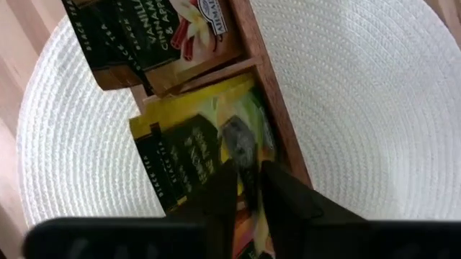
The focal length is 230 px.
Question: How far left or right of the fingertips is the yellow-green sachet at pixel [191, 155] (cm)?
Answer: Something like 3 cm left.

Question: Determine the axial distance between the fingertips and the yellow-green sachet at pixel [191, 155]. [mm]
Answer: 14 mm or so.

